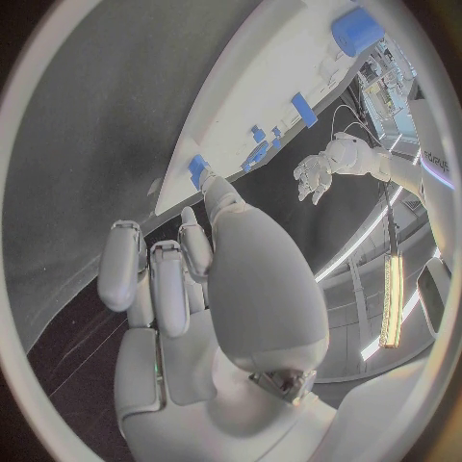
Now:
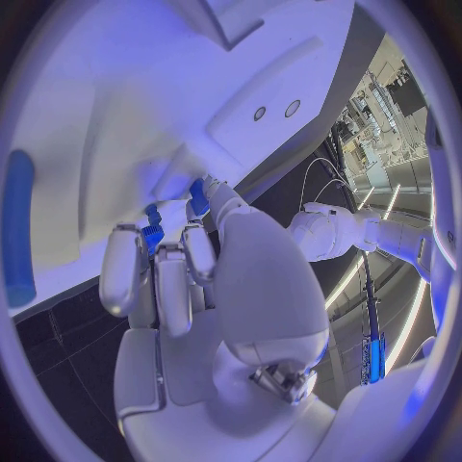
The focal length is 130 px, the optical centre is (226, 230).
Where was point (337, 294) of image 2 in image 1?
[363, 237]
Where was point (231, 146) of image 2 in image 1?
[307, 102]
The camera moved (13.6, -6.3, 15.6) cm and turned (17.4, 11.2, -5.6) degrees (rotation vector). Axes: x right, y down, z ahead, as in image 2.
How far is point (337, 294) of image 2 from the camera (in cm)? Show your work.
Match in image 1: (363, 237)
Lens distortion: too large to triangulate
Estimated depth: about 181.3 cm
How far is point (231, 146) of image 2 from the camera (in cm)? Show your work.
Match in image 1: (307, 102)
Lens distortion: too large to triangulate
Estimated depth: about 11.6 cm
